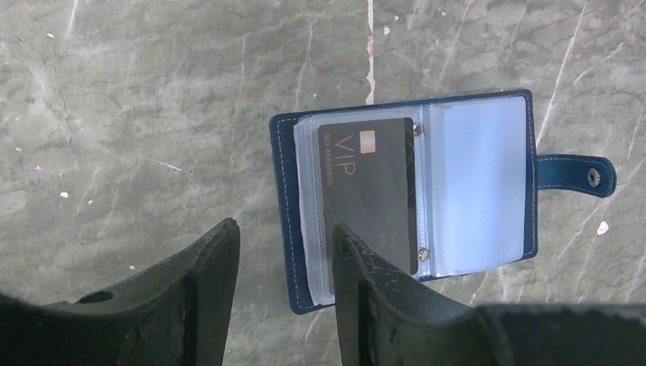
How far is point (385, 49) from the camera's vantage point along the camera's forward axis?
8.15 inches

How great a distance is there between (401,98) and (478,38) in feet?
0.194

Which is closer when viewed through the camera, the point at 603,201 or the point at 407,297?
the point at 407,297

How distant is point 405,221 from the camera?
8.25 inches

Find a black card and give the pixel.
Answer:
(370, 190)

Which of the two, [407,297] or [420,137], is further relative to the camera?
[420,137]

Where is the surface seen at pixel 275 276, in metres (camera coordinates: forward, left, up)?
(0.203, 0.025, -0.049)

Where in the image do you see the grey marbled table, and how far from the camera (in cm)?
(98, 99), 16.6 cm

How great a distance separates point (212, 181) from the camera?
18.6 centimetres

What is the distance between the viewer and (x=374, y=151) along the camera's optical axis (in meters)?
0.198

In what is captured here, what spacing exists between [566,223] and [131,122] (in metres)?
0.269

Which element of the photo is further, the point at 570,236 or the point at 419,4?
the point at 570,236

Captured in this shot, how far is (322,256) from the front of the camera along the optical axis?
19.6cm

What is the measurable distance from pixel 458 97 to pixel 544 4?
0.273 feet

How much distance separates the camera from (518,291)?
25.7 centimetres

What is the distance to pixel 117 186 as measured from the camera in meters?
0.173

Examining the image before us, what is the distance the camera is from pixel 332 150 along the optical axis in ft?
0.622

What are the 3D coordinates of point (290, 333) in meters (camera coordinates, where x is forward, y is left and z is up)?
(0.209, 0.018, -0.081)

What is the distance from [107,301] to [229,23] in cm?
14.7
